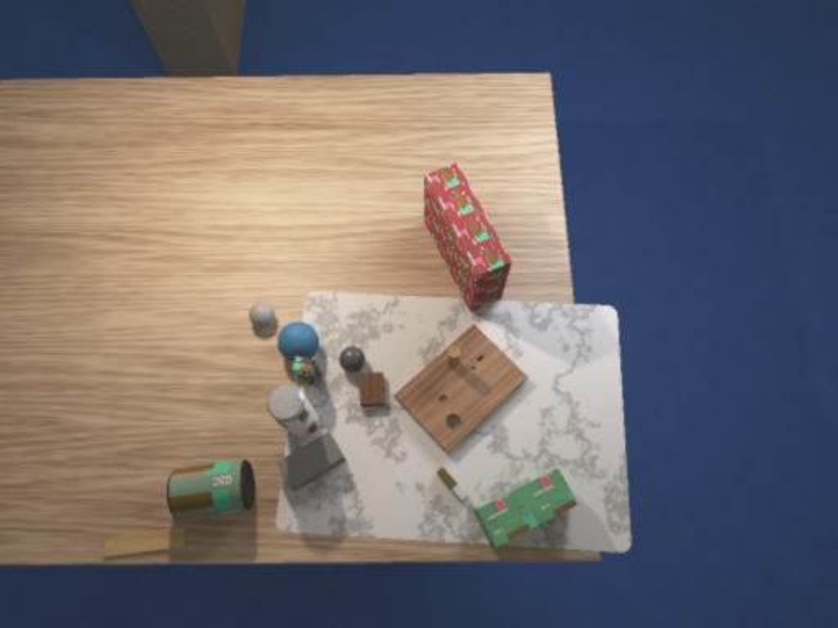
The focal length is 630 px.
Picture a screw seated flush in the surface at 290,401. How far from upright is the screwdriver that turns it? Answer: 1°
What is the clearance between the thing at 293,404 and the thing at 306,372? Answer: 35mm
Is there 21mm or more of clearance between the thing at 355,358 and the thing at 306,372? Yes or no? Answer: yes
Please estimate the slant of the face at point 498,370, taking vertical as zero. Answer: 90°
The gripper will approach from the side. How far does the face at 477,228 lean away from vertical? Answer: 90°
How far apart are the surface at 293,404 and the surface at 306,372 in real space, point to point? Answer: 82mm
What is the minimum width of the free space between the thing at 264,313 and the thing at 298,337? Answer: 31mm
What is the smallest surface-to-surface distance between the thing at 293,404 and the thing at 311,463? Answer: 17mm
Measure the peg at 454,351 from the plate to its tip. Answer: 57mm
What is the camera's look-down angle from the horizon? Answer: 69°
